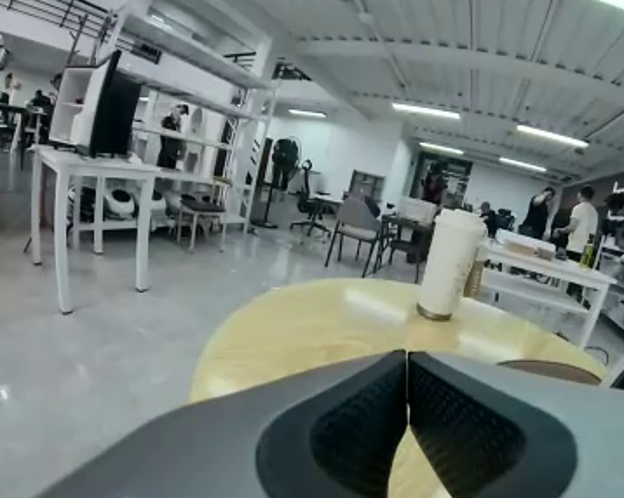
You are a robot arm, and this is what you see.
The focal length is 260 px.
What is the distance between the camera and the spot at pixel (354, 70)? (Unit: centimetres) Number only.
385.7
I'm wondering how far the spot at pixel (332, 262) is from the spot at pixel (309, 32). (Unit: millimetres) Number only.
3209
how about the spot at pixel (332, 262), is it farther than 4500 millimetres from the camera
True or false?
False.
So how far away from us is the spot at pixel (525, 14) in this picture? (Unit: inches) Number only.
50.6
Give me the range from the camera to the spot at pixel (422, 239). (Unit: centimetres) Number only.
300.4
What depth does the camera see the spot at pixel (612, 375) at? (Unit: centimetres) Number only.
12.6
